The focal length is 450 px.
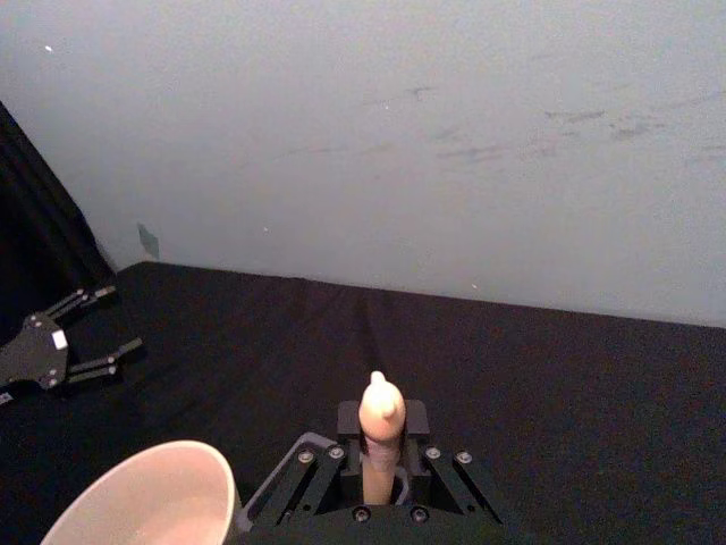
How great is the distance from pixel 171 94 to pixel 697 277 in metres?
0.58

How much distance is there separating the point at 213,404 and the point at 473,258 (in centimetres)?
30.1

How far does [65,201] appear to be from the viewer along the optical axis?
2.844 feet

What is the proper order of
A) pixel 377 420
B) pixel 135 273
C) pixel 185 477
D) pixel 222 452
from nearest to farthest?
pixel 377 420 < pixel 185 477 < pixel 222 452 < pixel 135 273

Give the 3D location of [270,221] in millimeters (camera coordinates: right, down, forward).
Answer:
(-119, -67, 590)

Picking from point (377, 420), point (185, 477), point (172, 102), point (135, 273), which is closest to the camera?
point (377, 420)

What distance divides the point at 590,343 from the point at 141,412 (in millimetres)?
448

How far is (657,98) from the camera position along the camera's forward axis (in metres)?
0.30

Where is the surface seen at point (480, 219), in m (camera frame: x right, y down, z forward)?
(0.113, -0.050, 0.421)

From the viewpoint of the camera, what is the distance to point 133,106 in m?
0.60

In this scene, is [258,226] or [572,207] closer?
[572,207]

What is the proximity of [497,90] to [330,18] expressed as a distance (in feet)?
0.52

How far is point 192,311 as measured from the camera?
625mm

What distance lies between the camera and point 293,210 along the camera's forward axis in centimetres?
55.3

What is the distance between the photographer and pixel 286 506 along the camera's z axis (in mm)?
113

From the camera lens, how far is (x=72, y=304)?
402 mm

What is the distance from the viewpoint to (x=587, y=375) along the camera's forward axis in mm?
348

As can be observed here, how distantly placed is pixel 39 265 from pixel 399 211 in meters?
0.79

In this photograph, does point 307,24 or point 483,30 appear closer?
point 483,30

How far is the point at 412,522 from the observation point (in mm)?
97

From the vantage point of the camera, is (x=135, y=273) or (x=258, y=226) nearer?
(x=258, y=226)

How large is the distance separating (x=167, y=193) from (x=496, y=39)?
0.54m

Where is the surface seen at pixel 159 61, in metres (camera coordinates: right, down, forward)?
(-0.239, -0.251, 0.527)
